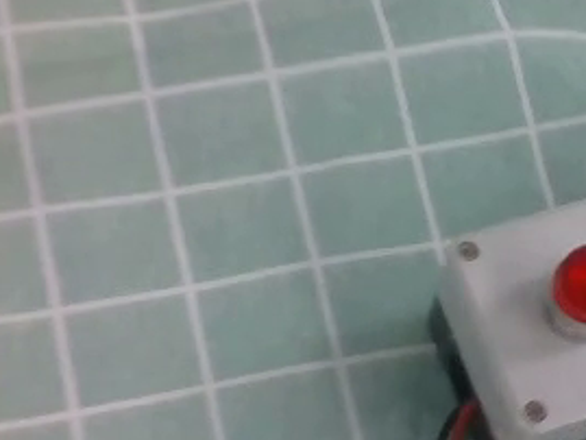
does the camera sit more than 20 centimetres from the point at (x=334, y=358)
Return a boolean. true
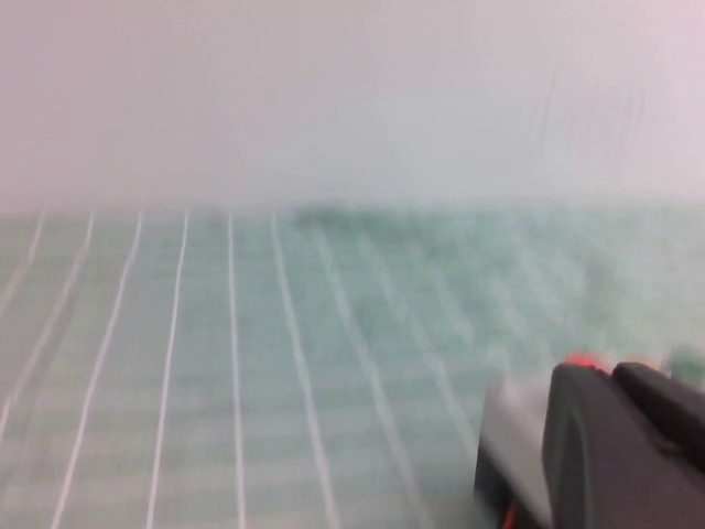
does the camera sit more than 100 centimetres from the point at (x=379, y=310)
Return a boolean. false
